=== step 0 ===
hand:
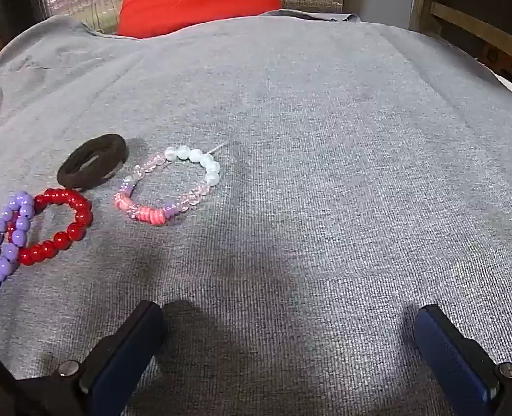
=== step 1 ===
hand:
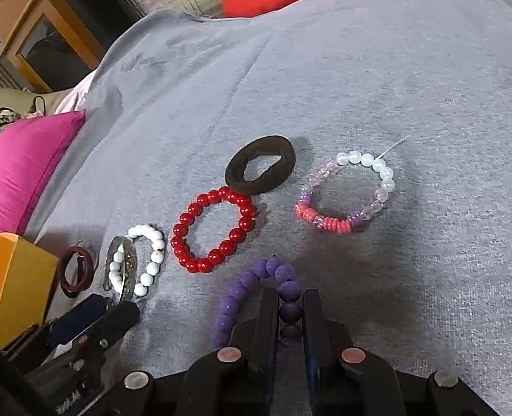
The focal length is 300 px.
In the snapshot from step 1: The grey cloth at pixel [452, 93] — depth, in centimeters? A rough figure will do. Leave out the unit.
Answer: 17
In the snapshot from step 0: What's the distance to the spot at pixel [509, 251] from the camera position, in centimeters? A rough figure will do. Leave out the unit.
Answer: 11
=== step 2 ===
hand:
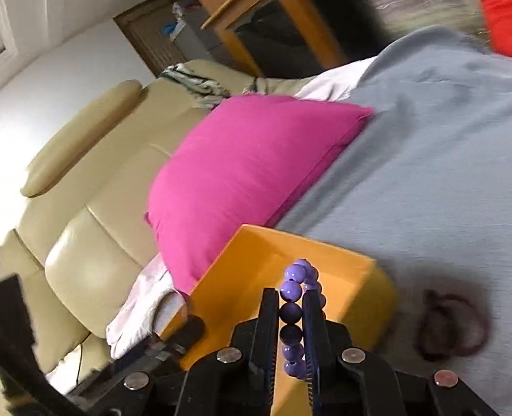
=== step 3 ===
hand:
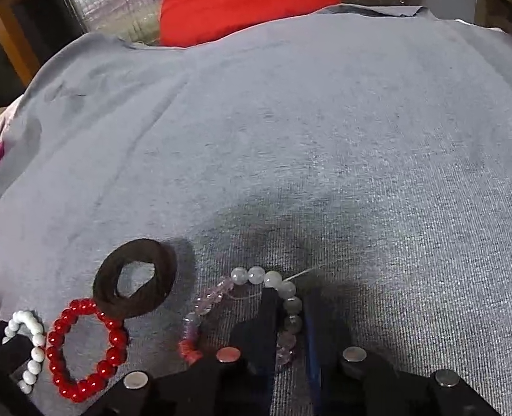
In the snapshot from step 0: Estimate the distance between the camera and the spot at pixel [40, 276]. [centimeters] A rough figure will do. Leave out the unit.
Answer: 12
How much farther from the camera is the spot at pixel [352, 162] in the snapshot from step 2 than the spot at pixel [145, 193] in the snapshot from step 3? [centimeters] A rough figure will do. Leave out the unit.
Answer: 22
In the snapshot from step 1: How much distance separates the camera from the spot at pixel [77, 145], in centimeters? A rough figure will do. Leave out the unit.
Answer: 48
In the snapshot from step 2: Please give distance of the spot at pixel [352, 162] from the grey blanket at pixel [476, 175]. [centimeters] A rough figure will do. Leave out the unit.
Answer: 19
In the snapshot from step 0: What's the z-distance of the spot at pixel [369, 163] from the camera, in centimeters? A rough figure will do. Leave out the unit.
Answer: 16
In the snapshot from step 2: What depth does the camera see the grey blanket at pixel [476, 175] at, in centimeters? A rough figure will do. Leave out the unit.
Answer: 27
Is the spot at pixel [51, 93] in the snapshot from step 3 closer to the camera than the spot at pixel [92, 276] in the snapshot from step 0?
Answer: no
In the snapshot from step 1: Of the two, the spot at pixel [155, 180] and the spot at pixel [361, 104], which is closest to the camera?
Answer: spot at pixel [361, 104]
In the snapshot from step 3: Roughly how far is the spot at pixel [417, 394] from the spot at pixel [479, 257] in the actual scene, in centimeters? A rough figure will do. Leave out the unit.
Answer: 8
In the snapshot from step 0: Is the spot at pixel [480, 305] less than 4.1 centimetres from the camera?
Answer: no
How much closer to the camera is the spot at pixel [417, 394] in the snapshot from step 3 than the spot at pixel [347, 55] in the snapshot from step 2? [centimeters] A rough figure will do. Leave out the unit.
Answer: 77
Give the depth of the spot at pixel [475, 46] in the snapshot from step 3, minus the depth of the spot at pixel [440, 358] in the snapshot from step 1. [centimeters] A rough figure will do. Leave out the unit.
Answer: 11
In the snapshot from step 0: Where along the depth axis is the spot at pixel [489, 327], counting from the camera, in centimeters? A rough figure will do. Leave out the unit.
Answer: 9
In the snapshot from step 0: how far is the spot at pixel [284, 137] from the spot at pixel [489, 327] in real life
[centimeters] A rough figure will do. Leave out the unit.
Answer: 15
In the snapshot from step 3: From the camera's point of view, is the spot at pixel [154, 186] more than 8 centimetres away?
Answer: yes
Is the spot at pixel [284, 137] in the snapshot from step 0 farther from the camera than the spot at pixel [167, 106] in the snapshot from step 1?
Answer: no
